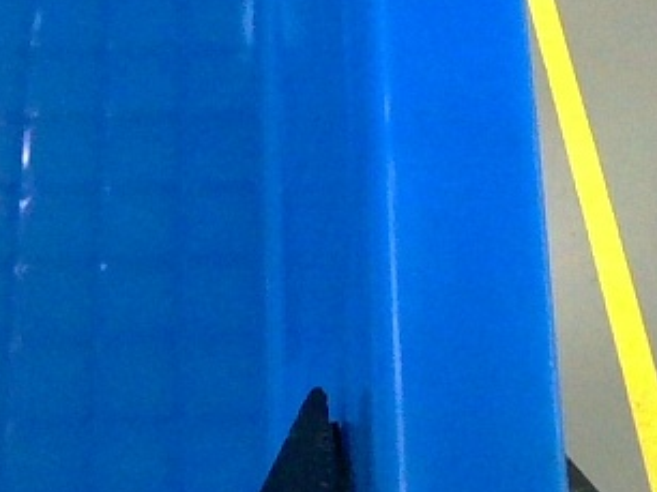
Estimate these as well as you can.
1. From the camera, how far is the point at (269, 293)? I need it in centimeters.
23.3 cm
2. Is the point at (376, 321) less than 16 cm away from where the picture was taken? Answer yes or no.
yes
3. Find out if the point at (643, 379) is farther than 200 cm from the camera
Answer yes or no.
no
